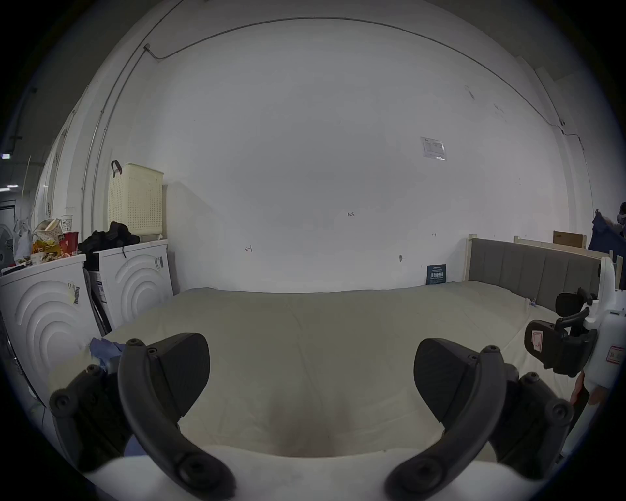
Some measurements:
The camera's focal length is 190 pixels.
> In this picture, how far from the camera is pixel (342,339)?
57.8 centimeters
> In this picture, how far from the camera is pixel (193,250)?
113.3 centimeters
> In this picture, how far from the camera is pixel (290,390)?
35.7 centimeters
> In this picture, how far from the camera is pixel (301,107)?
100.3 centimeters
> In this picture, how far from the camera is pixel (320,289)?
114.7 centimeters
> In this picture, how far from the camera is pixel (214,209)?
109.8 centimeters
